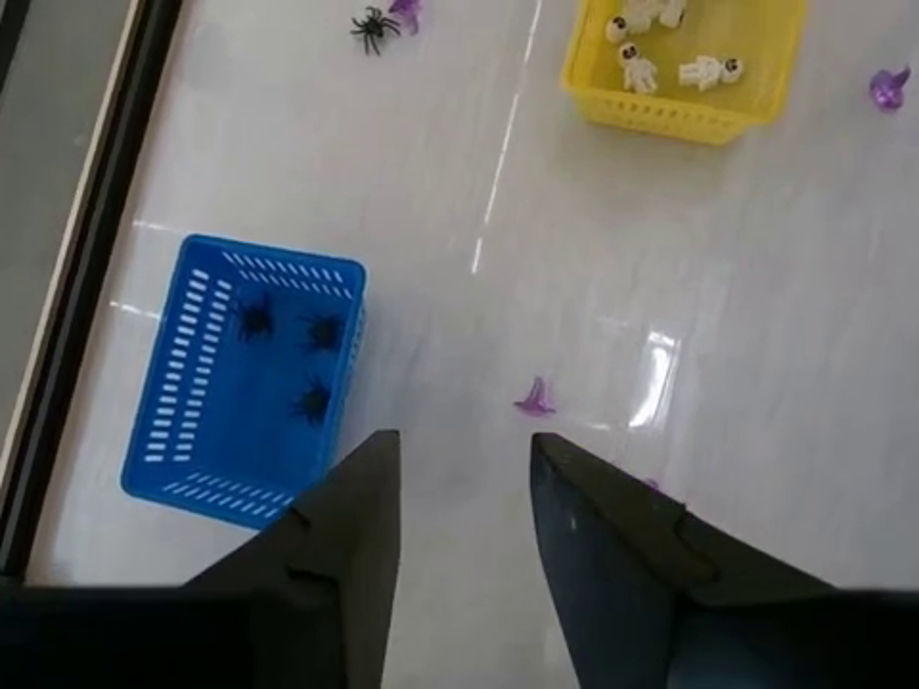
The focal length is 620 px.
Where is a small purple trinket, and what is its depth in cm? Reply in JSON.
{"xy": [889, 83], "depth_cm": 35.6}
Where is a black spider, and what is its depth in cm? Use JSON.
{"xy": [311, 408], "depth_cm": 38.8}
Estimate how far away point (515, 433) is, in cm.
37.0
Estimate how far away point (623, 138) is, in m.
0.380
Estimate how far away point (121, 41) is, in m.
0.440
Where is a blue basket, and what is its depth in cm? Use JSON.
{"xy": [228, 446], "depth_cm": 39.4}
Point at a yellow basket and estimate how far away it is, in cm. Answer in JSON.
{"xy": [747, 29], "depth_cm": 36.9}
